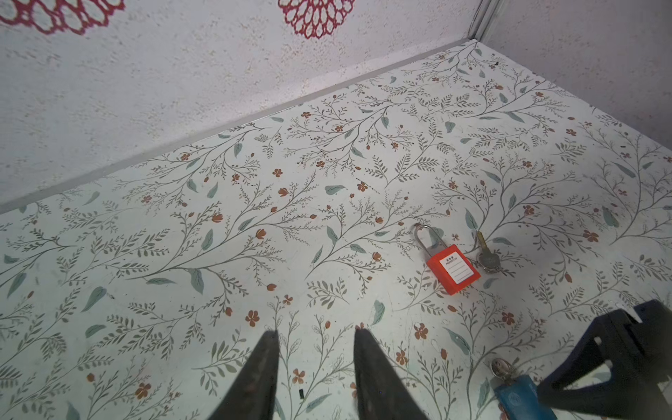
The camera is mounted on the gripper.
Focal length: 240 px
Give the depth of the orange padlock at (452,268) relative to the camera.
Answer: 28.6 cm from the camera.
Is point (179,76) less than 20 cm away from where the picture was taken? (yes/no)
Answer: No
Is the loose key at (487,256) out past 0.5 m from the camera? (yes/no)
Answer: No
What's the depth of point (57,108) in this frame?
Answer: I'd say 35.5 cm.
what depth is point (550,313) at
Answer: The camera is 27.5 cm from point (550,313).
